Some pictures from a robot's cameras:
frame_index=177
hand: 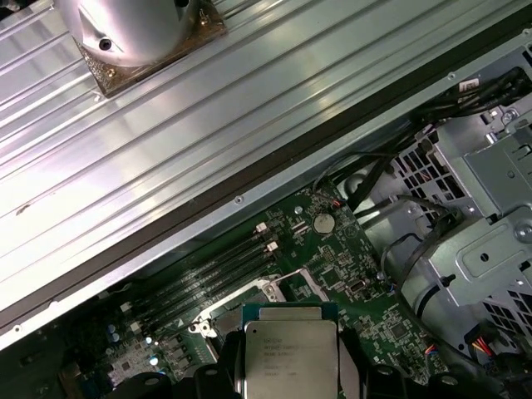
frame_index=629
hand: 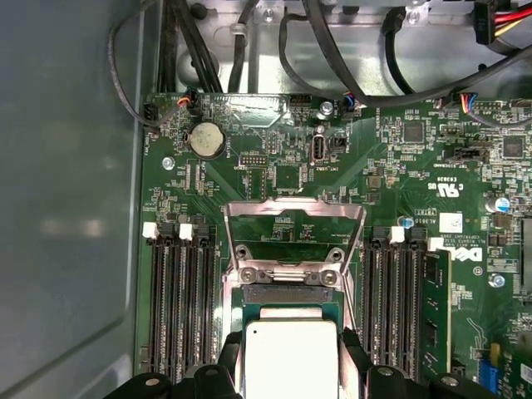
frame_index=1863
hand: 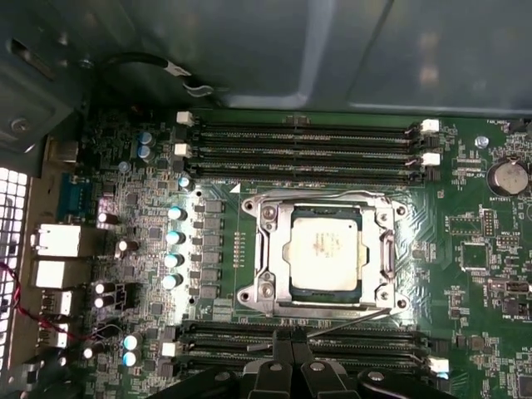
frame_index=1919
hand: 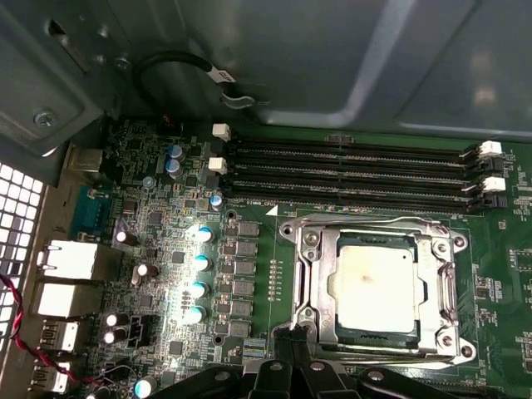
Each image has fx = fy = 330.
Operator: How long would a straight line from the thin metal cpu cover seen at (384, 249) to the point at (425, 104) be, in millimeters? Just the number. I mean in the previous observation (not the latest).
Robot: 93
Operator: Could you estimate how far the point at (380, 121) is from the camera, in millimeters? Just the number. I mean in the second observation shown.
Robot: 196
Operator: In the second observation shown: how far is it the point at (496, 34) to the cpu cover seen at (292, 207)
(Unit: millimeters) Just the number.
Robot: 136
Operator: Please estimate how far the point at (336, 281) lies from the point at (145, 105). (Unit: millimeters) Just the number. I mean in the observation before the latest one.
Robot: 165
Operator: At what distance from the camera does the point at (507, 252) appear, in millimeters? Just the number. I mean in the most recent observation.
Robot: 178
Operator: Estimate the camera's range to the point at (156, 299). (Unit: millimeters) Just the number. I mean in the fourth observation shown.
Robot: 175
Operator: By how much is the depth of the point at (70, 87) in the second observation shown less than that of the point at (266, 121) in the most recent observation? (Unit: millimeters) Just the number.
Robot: 65
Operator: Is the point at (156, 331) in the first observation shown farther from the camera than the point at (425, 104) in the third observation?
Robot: Yes.
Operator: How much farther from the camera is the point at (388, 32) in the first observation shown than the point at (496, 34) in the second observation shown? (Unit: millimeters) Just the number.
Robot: 205
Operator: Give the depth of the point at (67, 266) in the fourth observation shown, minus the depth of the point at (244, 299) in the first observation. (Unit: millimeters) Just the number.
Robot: -165
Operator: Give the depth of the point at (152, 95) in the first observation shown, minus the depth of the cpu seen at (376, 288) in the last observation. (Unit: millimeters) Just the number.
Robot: 206
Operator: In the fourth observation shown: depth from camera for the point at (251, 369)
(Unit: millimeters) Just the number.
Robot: 105
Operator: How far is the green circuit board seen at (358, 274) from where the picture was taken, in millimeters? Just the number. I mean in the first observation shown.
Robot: 317
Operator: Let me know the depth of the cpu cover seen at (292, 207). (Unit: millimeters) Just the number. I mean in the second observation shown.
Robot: 194
